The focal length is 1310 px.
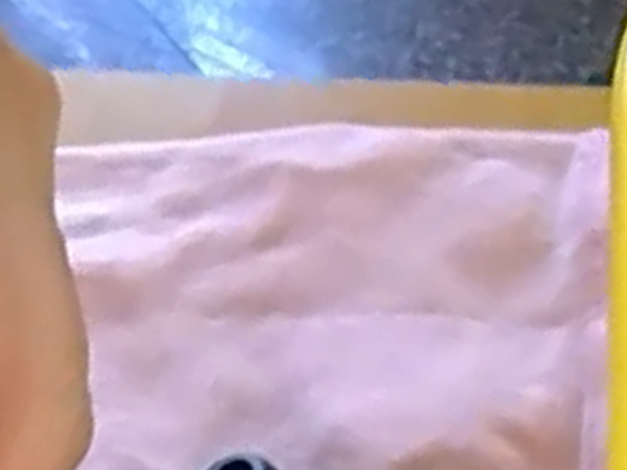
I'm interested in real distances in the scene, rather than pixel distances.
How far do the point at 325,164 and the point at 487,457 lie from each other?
0.250 feet

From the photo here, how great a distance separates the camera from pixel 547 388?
24.2cm

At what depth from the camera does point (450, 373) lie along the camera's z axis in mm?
244

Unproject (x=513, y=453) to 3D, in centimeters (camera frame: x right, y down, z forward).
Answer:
(3.6, 3.9, 23.4)

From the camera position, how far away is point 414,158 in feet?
0.91

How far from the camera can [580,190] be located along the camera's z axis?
266 millimetres

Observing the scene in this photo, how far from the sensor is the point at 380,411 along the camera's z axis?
24.1 centimetres

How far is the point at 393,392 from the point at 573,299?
0.04m

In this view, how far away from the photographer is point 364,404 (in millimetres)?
243

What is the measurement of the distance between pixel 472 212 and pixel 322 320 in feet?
0.13

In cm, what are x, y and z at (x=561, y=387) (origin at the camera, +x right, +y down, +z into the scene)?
(4.6, 2.8, 24.2)

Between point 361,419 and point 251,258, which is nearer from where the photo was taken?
point 361,419

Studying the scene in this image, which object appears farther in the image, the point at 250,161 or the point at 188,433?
the point at 250,161

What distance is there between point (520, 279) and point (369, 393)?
0.04 metres

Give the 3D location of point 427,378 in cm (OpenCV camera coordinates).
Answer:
(2.1, 2.7, 24.4)

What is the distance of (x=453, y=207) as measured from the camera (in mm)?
269

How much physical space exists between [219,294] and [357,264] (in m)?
0.03

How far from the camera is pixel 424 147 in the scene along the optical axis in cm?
27.8

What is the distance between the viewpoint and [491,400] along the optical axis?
0.24 meters

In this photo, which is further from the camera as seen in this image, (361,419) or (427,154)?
(427,154)
